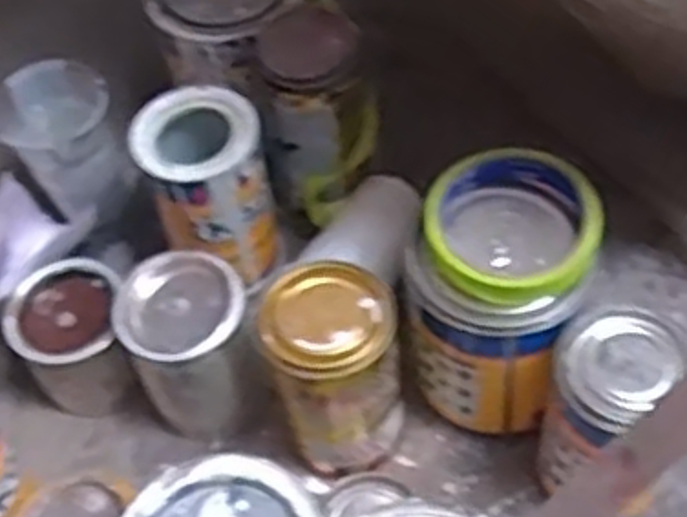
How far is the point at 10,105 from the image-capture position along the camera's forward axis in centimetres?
77.4

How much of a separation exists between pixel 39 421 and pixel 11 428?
0.056ft

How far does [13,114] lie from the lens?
0.777 metres

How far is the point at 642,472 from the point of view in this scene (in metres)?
0.457

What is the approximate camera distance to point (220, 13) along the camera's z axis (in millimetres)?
745

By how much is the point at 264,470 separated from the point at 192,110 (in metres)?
0.249

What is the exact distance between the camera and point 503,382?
0.665m

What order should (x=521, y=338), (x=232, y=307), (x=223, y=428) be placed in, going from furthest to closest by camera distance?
(x=223, y=428) → (x=232, y=307) → (x=521, y=338)

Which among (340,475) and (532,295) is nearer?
(532,295)

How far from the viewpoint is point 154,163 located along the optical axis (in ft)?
2.260

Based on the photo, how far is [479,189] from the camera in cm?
63.4

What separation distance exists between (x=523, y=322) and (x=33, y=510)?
0.937ft

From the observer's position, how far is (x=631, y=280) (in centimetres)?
76.2

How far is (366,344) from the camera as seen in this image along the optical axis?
1.937 ft

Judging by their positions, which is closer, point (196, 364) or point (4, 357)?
point (196, 364)

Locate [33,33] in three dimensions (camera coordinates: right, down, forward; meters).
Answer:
(-0.270, -0.197, 0.992)

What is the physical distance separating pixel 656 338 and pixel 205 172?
0.283 m

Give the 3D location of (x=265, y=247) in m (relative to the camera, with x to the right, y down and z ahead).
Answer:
(-0.052, -0.008, 0.760)

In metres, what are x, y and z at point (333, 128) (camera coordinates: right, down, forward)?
(-0.006, -0.084, 0.726)

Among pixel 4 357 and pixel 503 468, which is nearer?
pixel 503 468

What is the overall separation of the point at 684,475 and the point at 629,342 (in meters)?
0.150

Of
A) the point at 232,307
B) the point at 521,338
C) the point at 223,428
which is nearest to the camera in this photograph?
the point at 521,338

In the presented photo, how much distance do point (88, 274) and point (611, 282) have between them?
349 mm
